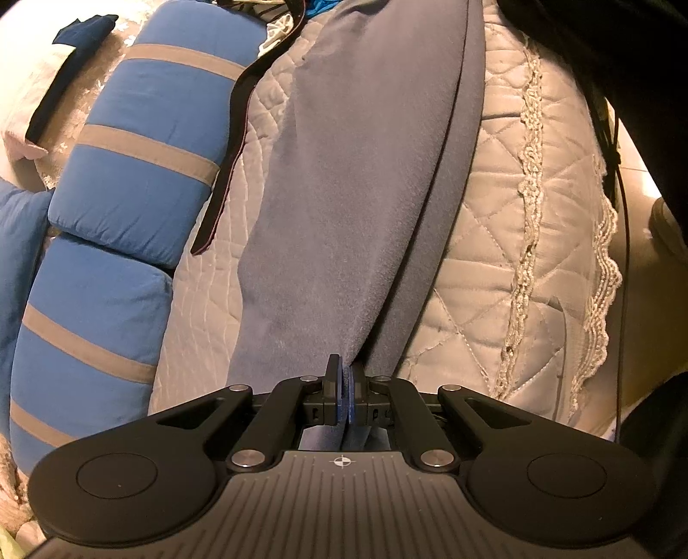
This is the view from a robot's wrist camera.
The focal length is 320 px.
camera distance: the blue striped bedding located at (x=129, y=172) less than the grey fleece trousers located at (x=344, y=193)? no
Please compute the straight-line distance between the grey fleece trousers located at (x=344, y=193) and the quilted bed cover located at (x=516, y=215). (in inches) 4.1in
Compute the depth of the quilted bed cover located at (x=516, y=215) in camera coordinates. (in inches) 6.1in
Of the surface at (x=193, y=388) and the surface at (x=74, y=300), which lies nearer to the camera? the surface at (x=193, y=388)
For the log: distance between the blue striped bedding located at (x=129, y=172) and the surface at (x=120, y=121) in inches? 4.4in
